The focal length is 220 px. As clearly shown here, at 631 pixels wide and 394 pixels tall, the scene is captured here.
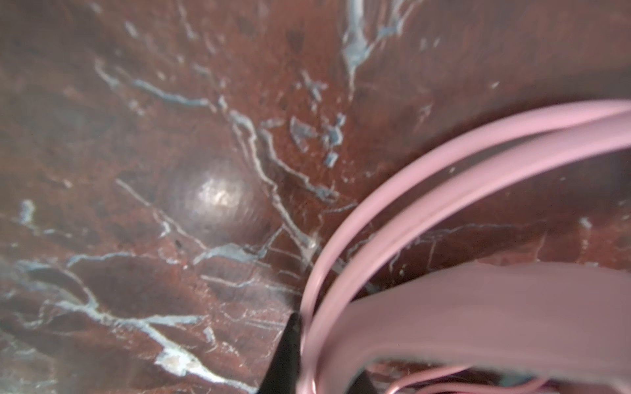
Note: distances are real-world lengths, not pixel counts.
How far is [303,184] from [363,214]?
23 mm

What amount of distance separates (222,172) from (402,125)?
56mm

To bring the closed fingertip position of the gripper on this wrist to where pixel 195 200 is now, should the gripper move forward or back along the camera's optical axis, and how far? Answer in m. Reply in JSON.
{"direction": "back", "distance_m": 0.020}

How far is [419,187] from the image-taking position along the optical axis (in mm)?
74

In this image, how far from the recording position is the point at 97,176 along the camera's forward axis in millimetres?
68

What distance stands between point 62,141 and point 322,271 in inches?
3.52

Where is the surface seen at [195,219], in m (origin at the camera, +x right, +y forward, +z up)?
(-0.042, 0.077, -0.007)

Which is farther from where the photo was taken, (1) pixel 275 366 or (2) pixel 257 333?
(2) pixel 257 333

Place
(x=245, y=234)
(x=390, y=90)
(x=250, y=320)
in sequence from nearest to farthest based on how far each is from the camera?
(x=390, y=90) → (x=245, y=234) → (x=250, y=320)

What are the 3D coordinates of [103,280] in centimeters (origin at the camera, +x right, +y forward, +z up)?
(-8.5, 8.8, -3.1)

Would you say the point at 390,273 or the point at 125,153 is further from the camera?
the point at 390,273

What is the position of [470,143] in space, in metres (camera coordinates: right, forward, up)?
(0.046, 0.065, 0.015)

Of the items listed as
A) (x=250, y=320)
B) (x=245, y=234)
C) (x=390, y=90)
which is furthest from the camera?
(x=250, y=320)

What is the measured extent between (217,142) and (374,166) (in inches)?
1.91

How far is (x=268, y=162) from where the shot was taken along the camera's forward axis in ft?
0.225

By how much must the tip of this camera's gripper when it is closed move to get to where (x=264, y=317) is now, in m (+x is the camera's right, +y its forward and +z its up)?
(-0.023, 0.009, -0.002)

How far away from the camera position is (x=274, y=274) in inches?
3.57

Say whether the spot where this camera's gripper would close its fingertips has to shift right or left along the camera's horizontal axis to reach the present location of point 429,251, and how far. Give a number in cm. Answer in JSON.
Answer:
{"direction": "right", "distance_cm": 4.7}

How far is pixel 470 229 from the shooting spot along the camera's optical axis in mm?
84

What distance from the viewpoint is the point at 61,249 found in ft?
0.264

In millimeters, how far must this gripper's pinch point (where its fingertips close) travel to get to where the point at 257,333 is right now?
33

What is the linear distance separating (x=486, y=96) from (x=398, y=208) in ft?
0.128

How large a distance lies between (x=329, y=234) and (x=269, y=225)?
0.022 m

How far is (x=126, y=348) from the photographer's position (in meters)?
0.110

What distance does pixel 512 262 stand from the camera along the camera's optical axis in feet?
0.306

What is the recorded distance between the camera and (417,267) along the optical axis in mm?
92
